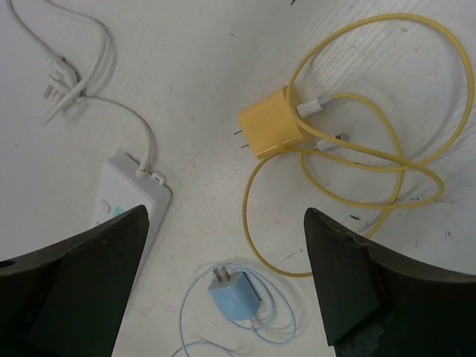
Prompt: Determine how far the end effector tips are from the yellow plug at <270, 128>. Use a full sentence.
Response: The distance separating the yellow plug at <270, 128> from the fingertips is 8.7 cm.

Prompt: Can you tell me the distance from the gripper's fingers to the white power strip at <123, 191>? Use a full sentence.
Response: Measured at the fingertips, my distance to the white power strip at <123, 191> is 20.3 cm.

